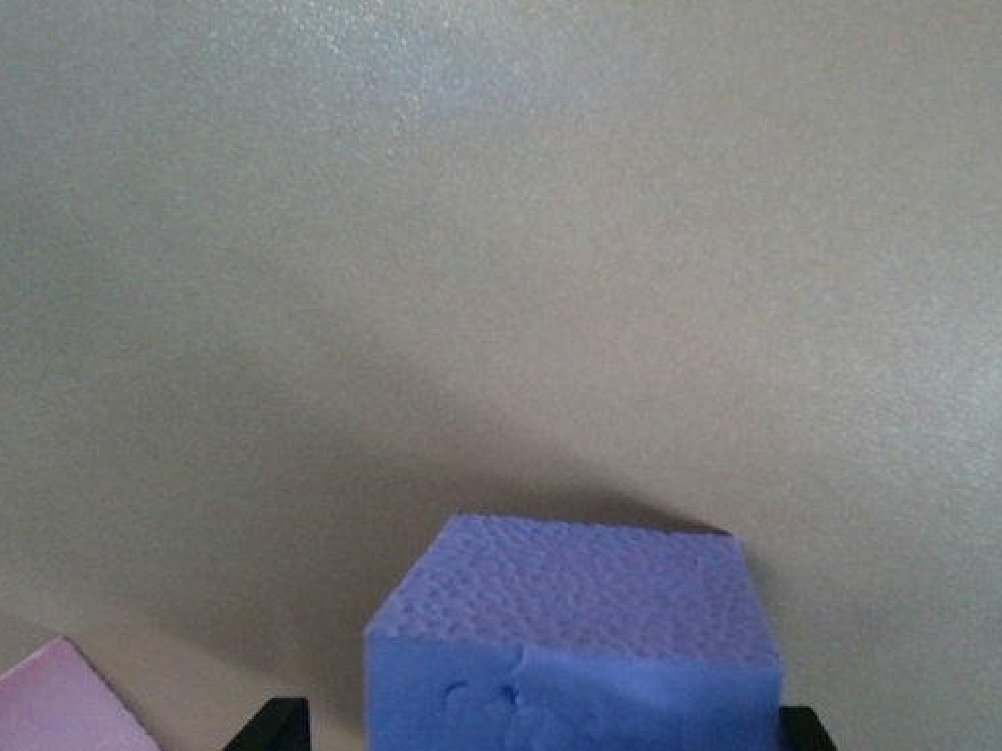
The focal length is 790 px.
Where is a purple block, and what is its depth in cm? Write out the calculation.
Location: (575, 678)
Edge pixels: (368, 721), (773, 721)
Apparent size = 773 - 368 = 405 px
Real size ~ 5.7 cm
Depth = focal length * real size / apparent size = 790 * 5.7 / 405 = 11.1 cm
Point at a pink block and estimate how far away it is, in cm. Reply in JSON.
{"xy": [43, 745], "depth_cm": 15.9}
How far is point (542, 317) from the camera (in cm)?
15.6
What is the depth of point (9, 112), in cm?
15.3
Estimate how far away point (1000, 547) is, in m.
0.16
